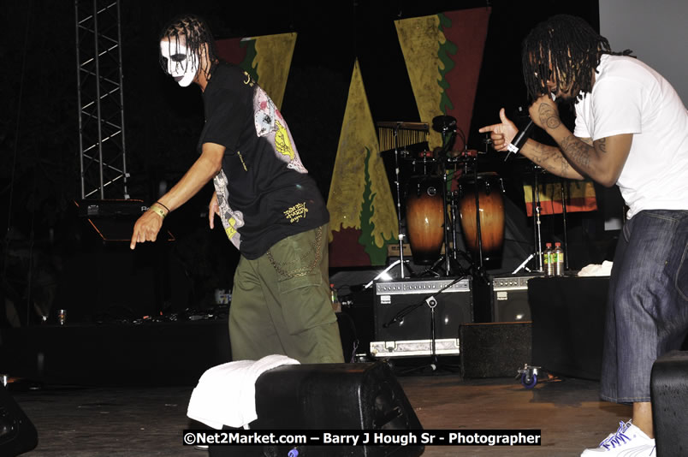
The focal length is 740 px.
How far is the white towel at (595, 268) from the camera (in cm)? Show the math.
Edges: (578, 271), (611, 270)
Actual size ≈ 20.2 cm
Size in the image = √((611 - 578)² + (271 - 270)²) = 33 px
Distance from the camera = focal length × actual size / size in the image = 740 × 20.2 / 33 = 453.0 cm
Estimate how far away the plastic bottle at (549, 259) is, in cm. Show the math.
Edges: (548, 242), (549, 276)
Actual size ≈ 27.1 cm
Size in the image = √((549 - 548)² + (276 - 242)²) = 34 px
Distance from the camera = focal length × actual size / size in the image = 740 × 27.1 / 34 = 589.8 cm
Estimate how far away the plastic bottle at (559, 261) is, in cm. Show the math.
Edges: (558, 241), (559, 276)
Actual size ≈ 26.6 cm
Size in the image = √((559 - 558)² + (276 - 241)²) = 35 px
Distance from the camera = focal length × actual size / size in the image = 740 × 26.6 / 35 = 562.4 cm
